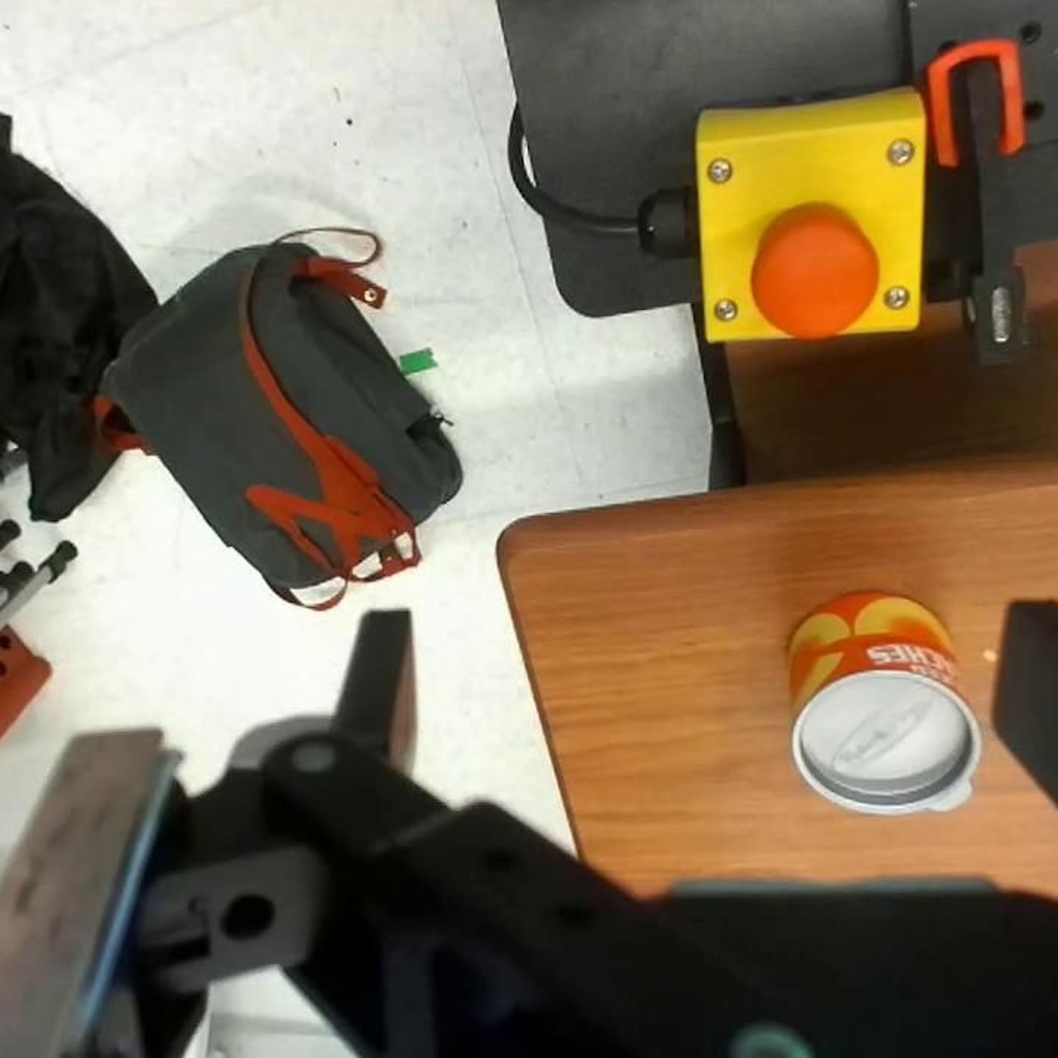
The orange-labelled tin can measures 61 mm across.
The range from the camera to the orange-labelled tin can is 408 mm.
